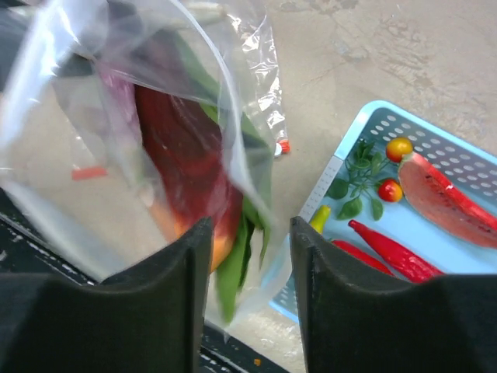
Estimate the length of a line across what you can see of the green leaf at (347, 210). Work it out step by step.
Physical size ≈ 3.0 cm
Opposite edges: (337, 216), (362, 203)
Apparent size = √((362 - 337)² + (216 - 203)²) = 28 px
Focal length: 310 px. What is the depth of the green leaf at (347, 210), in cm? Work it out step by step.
Distance = focal length · physical size / apparent size = 310 · 3.0 / 28 = 33.2 cm
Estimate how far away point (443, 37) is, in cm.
34.9
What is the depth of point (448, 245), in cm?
33.6
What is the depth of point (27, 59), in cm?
9.5
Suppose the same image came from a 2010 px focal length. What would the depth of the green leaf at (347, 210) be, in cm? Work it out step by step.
Distance = focal length · physical size / apparent size = 2010 · 3.0 / 28 = 215.4 cm
